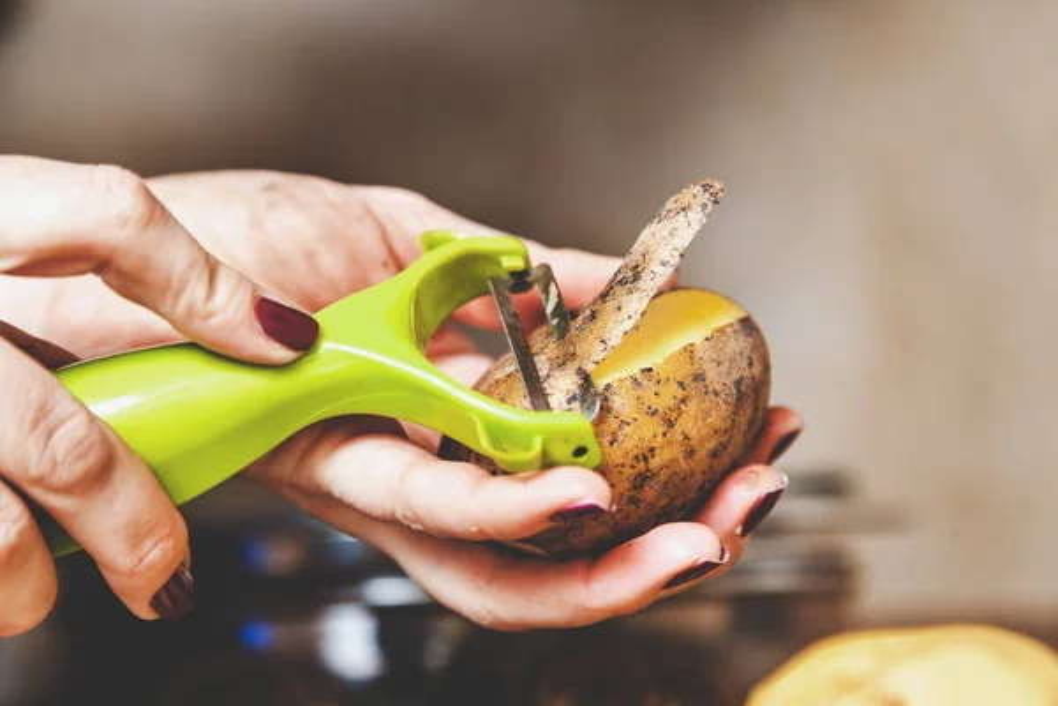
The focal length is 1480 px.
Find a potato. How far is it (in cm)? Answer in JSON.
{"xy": [649, 387], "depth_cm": 36.7}
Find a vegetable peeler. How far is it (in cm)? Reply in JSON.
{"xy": [341, 380], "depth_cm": 35.5}
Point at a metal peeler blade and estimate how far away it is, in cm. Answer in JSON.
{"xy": [521, 339], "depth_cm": 36.9}
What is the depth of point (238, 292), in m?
0.340
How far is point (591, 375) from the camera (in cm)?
37.3
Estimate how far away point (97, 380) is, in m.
0.339
